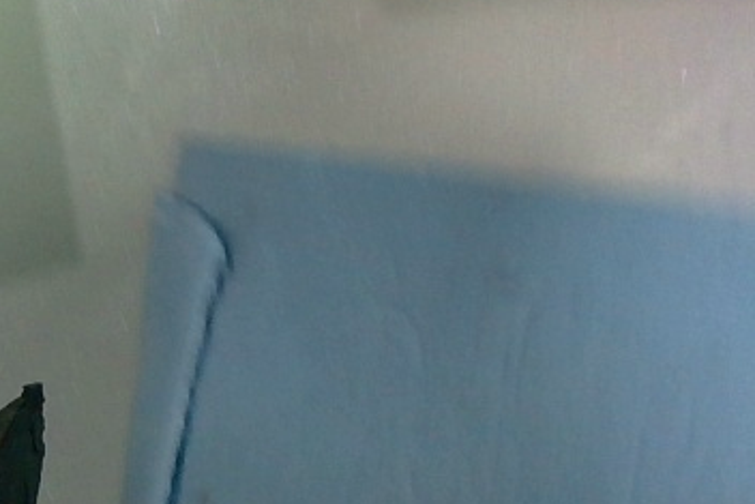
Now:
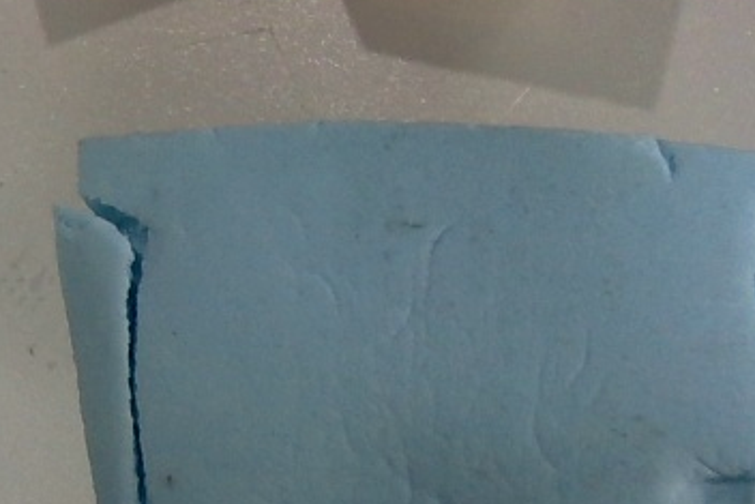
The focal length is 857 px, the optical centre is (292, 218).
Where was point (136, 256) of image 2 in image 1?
moved
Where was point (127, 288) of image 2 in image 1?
moved
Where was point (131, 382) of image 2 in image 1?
moved
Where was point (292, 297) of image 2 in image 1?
moved
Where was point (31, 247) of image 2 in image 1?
out of view
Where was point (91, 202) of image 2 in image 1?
moved
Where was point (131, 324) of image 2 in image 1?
moved
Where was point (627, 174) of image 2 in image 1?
moved
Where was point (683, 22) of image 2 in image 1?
out of view
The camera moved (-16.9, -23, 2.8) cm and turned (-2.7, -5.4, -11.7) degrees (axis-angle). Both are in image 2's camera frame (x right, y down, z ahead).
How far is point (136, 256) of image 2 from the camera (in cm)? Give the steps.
In image 1: it moved, so can't triangulate
Estimated depth ≈ 7.0 cm
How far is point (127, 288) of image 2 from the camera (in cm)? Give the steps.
In image 1: it moved, so can't triangulate
Estimated depth ≈ 6.9 cm
